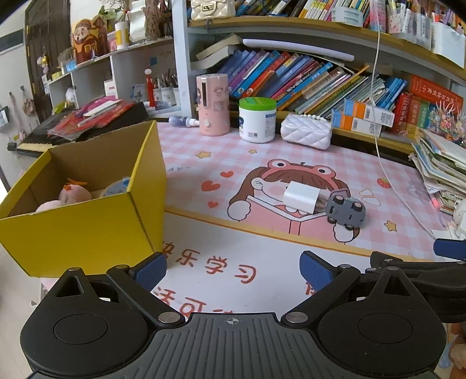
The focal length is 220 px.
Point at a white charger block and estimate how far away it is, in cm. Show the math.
Position in the image: (300, 196)
Edge pixels: (284, 191), (316, 201)
Size in pixels = sqrt((316 - 284)^2 + (201 - 191)^2) = 34 px
Real size: about 4.9 cm
Depth = focal length * real size / size in pixels = 220 * 4.9 / 34 = 31.7 cm
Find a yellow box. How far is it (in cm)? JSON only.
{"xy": [96, 234], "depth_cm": 18.6}
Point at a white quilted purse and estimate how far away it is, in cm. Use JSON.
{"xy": [305, 129], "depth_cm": 46.2}
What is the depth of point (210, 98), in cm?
49.2
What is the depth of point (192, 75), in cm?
57.2
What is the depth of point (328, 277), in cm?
9.5
